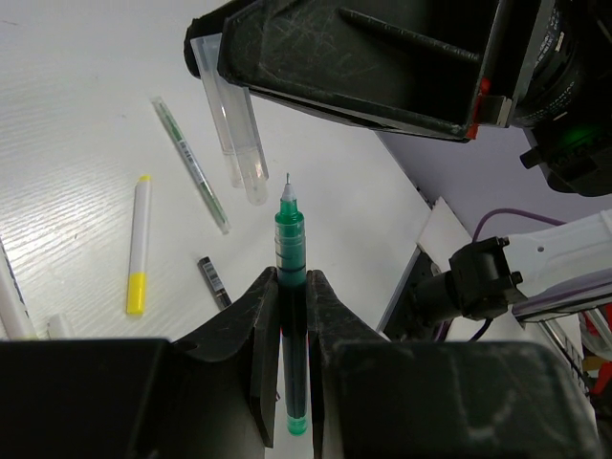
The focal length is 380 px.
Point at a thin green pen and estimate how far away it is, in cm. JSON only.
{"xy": [163, 110], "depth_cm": 37.8}
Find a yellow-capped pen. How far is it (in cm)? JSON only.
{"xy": [137, 282], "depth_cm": 28.6}
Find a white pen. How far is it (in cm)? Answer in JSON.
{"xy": [13, 313], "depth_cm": 22.9}
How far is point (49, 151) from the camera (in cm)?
28.9
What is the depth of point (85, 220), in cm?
28.6
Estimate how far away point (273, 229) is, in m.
0.41
